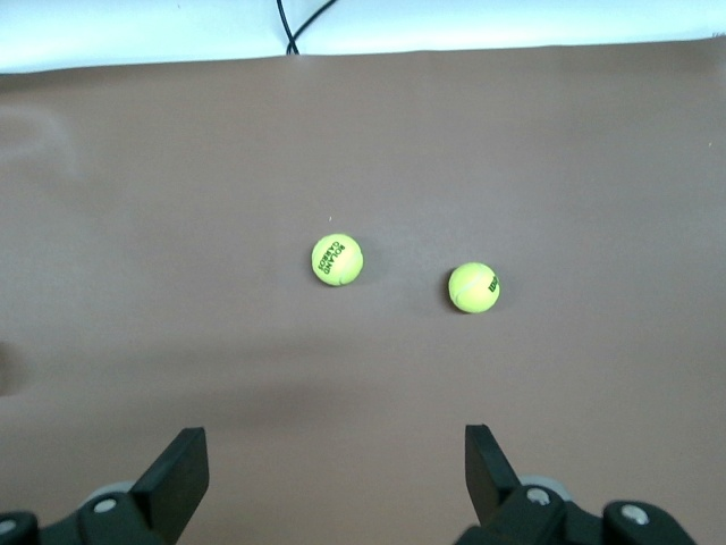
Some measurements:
pixel (145, 76) z distance from camera = 62.7 cm
camera range to pixel (525, 26) = 64.2 cm
line length pixel (598, 345) to pixel (525, 26) = 48.0 cm
